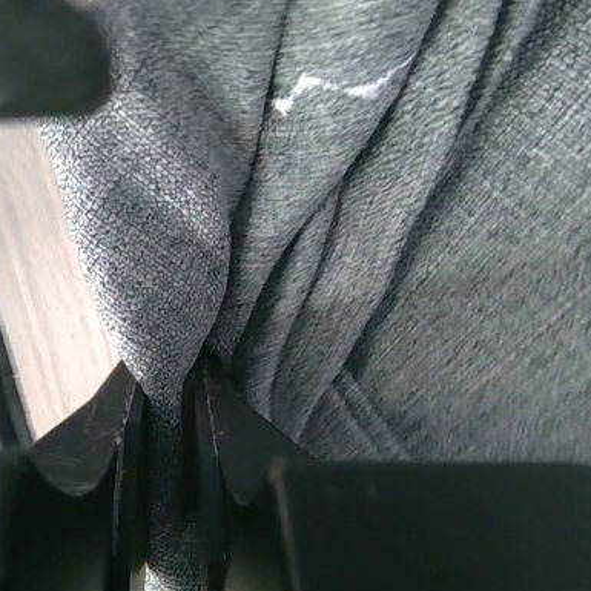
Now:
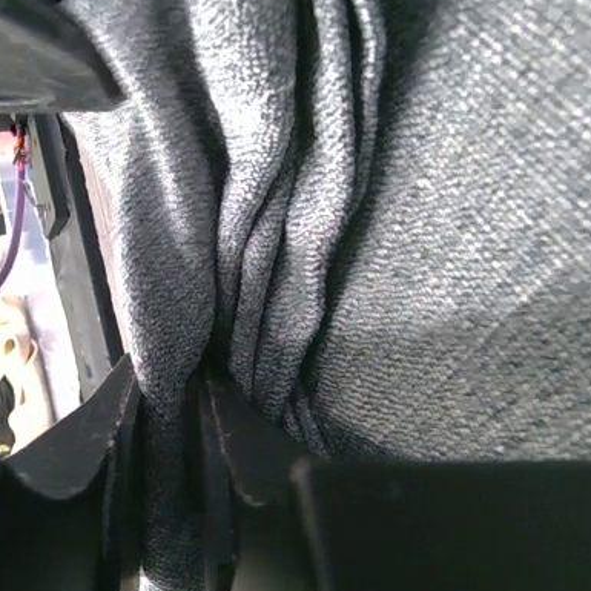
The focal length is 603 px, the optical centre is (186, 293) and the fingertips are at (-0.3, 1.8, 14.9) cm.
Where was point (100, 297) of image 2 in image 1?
out of view
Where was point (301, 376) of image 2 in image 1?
[355, 351]
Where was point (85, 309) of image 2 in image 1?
out of view
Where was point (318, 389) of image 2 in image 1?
[372, 361]
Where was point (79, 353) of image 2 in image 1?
out of view
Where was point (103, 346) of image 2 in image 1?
out of view
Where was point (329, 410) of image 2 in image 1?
[391, 378]
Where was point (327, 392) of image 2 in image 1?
[389, 361]
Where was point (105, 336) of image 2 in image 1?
out of view
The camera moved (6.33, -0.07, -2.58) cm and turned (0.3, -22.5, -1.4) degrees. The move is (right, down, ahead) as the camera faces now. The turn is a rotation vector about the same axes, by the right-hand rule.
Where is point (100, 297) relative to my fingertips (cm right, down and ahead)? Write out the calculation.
Match in image 1: out of view, so can't triangulate
Depth by eye ≈ 32.7 cm
Right of the camera = (x − centre x) × depth / focal length = (100 − 186) × 32.7 / 603 = -4.7 cm
Down from the camera = (y − centre y) × depth / focal length = (297 − 293) × 32.7 / 603 = 0.2 cm
From the fingertips = (right, down, depth) − fingertips = (-4.7, 0.2, 32.7) − (-0.3, 1.8, 14.9) = (-4.4, -1.6, 17.8) cm
If I closed now, would that point be between the fingertips? no
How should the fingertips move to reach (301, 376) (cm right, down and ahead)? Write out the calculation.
Match in image 1: (355, 351)
Lens distortion: small
Without the rotation = (355, 351) rotated by (-0.3, 22.5, 1.4) degrees = (658, 376)
Disparity in x = 658 − 301 = 357 px
Pixels from centre = 658 − 186 = 472 px
Depth = (focal length × move right − pixels from centre × move ahead) / disparity = (603 × 6.33 − 472 × (-2.58)) / 357 = (3816.99 − (-1217.76)) / 357 = 5034.75 / 357 = 14.1 cm
Right of the camera = (x − centre x) × depth / focal length = (301 − 186) × 14.1 / 603 = 2.7 cm
Down from the camera = (y − centre y) × depth / focal length = (376 − 293) × 14.1 / 603 = 1.9 cm
From the fingertips = (right, down, depth) − fingertips = (2.7, 1.9, 14.1) − (-0.3, 1.8, 14.9) = (3.0, 0.1, -0.8) cm
If I closed now, would that point be between the fingertips? maybe
